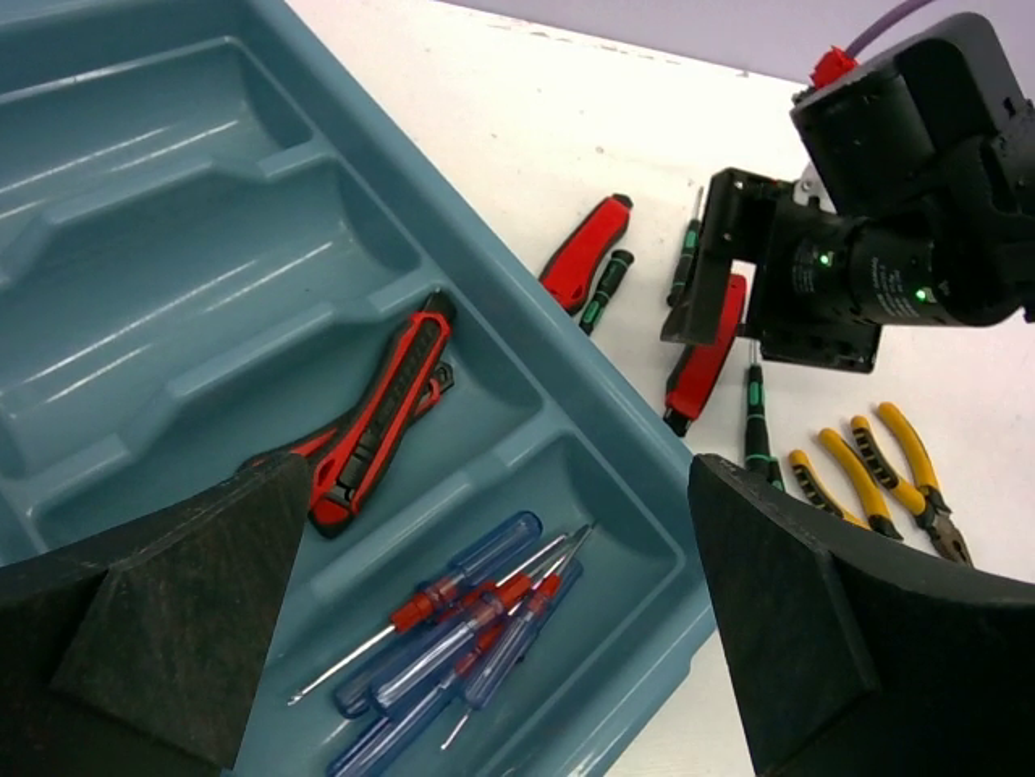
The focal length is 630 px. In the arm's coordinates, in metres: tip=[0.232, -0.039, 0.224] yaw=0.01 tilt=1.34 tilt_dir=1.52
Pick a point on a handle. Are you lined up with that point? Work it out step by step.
Handle: at (570, 271)
Spot straight below the gripper: (409, 597)
Offset right in the picture ≈ 0.100 m
Offset up in the picture ≈ 0.238 m
Picture right, in the arm's axes = (cos(yaw), sin(yaw)) = (cos(0.01), sin(0.01)) = (1.000, 0.010)
Picture up, in the arm's axes = (-sin(yaw), cos(yaw)) = (-0.010, 1.000)
Move = offset right * picture right + offset up * picture up = 0.100 * (1.000, 0.010) + 0.238 * (-0.010, 1.000) = (0.098, 0.239) m
Goal = tip + move = (0.232, -0.039) + (0.098, 0.239) = (0.330, 0.200) m
Length of the move = sqrt(0.098^2 + 0.239^2) = 0.258 m
Lined up (within 0.02 m)? 0.258 >= 0.02, so no
